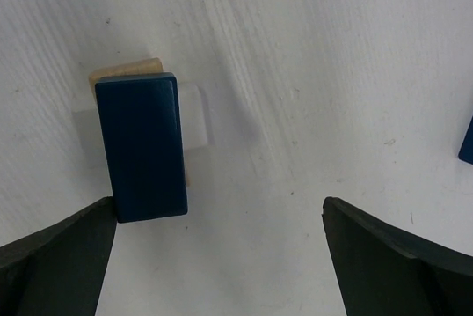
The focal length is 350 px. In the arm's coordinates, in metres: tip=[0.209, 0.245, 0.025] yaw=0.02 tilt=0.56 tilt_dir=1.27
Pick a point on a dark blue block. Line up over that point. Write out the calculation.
Dark blue block: pixel (137, 106)
Spot straight below the gripper: (208, 163)
Offset right in the image ≈ -0.031 m
Offset up in the image ≈ 0.042 m
Image right, in the arm's axes = (cos(yaw), sin(yaw)) = (cos(0.02), sin(0.02)) = (1.000, 0.020)
Image up, in the arm's axes = (-sin(yaw), cos(yaw)) = (-0.020, 1.000)
Move = offset right × image right + offset up × image up = -0.031 × (1.000, 0.020) + 0.042 × (-0.020, 1.000) = (-0.032, 0.041) m
New position = tip + move = (0.209, 0.245) + (-0.032, 0.041) = (0.177, 0.286) m
Length of the move = √((-0.032)² + 0.041²) = 0.052 m
Lined up before moving (within 0.02 m)? 0.052 ≥ 0.02, so no
